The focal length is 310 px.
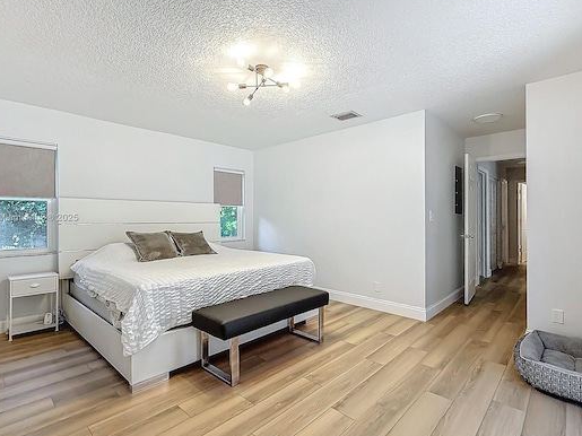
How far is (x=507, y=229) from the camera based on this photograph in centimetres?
744

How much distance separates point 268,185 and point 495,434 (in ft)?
14.4

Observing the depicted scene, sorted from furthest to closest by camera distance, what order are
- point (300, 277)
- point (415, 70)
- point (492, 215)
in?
point (492, 215)
point (300, 277)
point (415, 70)

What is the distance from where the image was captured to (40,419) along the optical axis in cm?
185

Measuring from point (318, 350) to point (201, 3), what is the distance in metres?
2.72

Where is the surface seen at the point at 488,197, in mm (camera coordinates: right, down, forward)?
(3893, -409, 6025)

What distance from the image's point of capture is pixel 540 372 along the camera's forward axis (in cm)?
204

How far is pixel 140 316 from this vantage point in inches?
84.4

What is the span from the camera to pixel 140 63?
243 cm

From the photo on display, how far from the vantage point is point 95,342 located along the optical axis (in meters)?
2.71

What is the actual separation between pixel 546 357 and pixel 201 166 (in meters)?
4.63

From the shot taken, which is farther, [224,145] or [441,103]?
[224,145]

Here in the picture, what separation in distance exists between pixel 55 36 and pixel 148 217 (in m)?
2.46

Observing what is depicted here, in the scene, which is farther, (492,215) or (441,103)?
(492,215)

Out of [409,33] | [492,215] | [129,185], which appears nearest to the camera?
[409,33]

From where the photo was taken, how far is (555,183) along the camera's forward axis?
2666mm

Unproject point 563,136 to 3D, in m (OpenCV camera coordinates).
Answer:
(2.35, -0.70, 2.63)

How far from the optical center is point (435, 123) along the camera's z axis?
379 cm

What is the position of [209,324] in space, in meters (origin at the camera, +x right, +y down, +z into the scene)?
(-0.58, 0.77, 2.22)

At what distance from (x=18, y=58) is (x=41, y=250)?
209cm

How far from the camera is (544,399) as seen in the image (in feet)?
6.56

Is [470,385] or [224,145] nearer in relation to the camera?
[470,385]

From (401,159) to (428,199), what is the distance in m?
0.57
